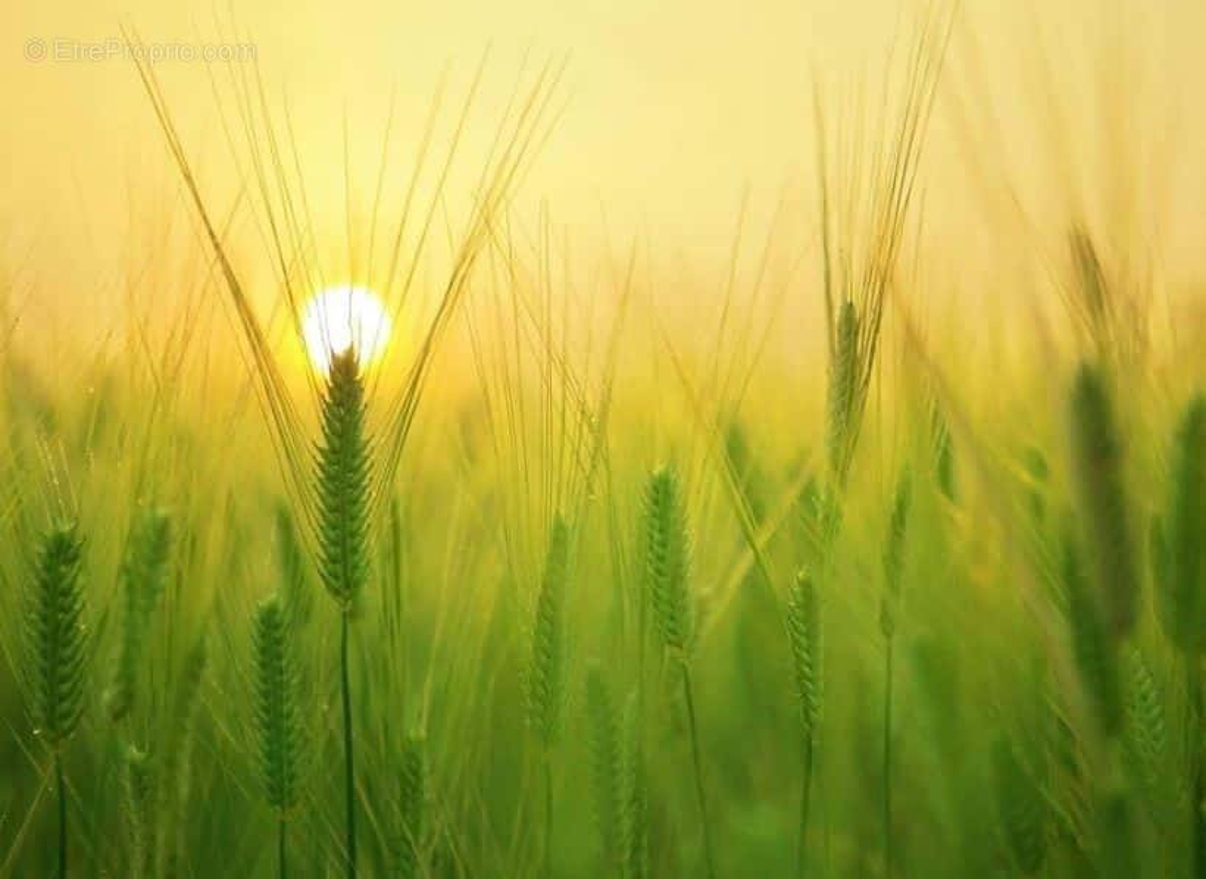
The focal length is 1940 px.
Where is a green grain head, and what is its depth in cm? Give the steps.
Position in the image: (1103, 499)
Opposite edges: (1086, 363), (1121, 637)
Size in the image = √((1121 − 1086)² + (637 − 363)²) = 276 px
Physical size ≈ 7.5 cm
Distance from the camera = focal length × physical size / size in the image = 1940 × 7.5 / 276 = 52.7 cm
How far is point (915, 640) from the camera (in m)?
0.647
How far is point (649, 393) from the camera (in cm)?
76.7
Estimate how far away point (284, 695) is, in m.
0.597
